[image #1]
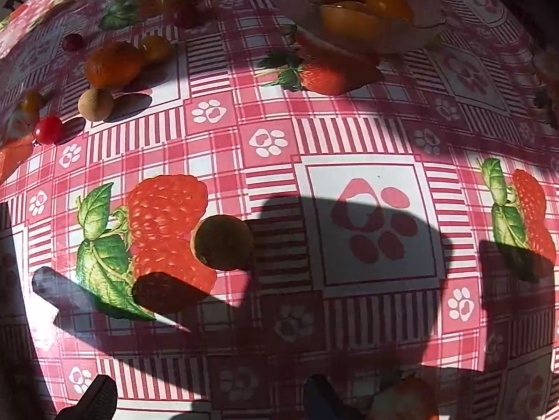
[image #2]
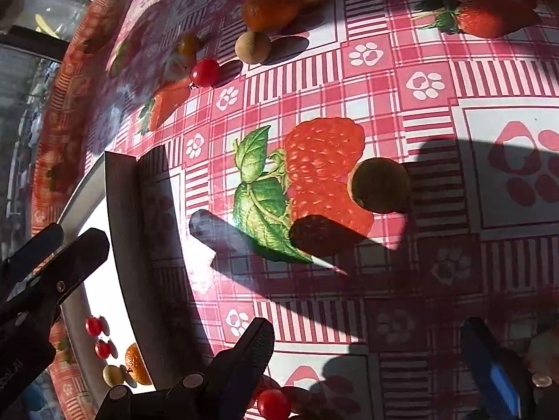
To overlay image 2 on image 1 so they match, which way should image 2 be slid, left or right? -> Left
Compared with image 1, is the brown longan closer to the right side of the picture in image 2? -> Yes
